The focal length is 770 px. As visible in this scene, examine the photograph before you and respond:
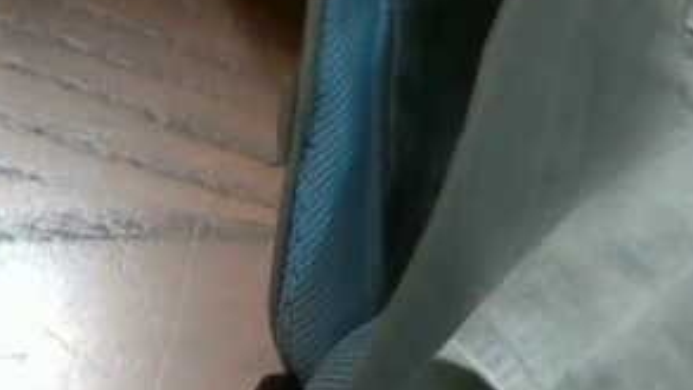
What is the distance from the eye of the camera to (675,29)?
17.7cm

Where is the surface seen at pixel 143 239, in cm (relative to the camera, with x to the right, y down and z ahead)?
(-4.3, 0.9, 16.2)

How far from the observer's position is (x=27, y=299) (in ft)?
0.521

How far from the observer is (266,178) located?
167 millimetres

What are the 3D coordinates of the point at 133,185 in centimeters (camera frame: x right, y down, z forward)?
(-4.4, -0.2, 15.6)

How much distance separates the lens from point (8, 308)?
158mm

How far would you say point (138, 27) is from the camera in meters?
0.143

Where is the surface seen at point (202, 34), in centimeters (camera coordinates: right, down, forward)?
(-2.8, -3.1, 14.8)

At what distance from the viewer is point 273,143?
16.4cm

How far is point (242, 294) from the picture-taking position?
0.177 meters

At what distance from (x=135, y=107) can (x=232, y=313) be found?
0.180 feet

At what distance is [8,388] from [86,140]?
60 millimetres

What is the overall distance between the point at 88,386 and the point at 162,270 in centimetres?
3.3

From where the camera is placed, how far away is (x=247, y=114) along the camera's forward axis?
15.8 cm

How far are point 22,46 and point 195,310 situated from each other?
70 mm

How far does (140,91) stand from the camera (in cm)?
14.8

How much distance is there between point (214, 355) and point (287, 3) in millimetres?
84
